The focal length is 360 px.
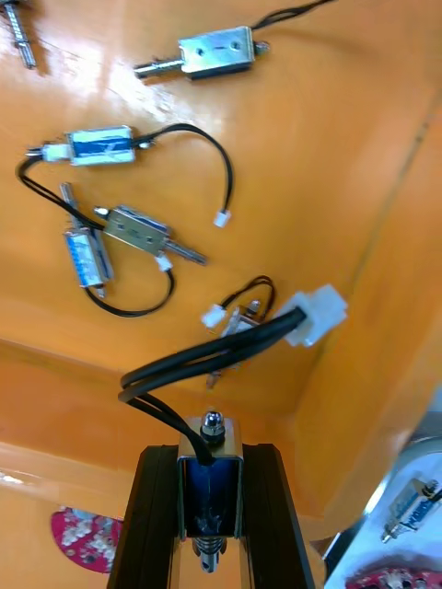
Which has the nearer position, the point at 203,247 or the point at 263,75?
the point at 263,75

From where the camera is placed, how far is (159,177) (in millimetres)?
181

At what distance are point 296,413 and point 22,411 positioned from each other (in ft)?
0.503

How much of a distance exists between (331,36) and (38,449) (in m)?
0.227

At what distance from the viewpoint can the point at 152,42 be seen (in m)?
0.162

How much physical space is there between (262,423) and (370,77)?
194 millimetres

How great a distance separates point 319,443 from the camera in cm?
18.8

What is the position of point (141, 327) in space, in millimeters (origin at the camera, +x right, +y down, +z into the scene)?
(-41, 24, 209)

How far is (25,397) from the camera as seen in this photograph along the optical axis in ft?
0.604

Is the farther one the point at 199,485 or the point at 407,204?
the point at 407,204

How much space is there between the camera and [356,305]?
191 millimetres

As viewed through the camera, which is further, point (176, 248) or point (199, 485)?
point (176, 248)

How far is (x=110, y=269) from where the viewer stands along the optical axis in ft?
0.635

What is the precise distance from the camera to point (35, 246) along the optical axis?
19.4 centimetres

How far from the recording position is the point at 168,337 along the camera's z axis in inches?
8.31

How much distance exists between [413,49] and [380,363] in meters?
0.142

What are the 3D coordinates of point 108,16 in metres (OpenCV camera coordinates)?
(-0.046, -0.120, 0.159)
